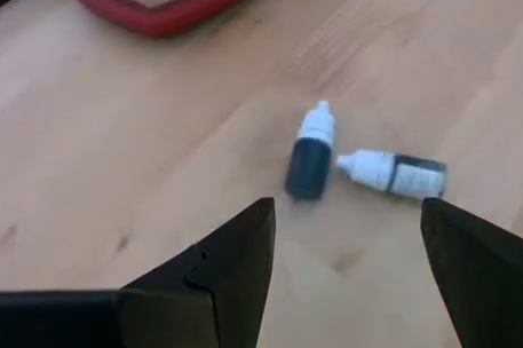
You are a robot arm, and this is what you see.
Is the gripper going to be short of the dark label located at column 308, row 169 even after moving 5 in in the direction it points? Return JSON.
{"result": false}
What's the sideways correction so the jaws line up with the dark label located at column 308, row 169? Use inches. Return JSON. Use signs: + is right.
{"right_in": -0.5}
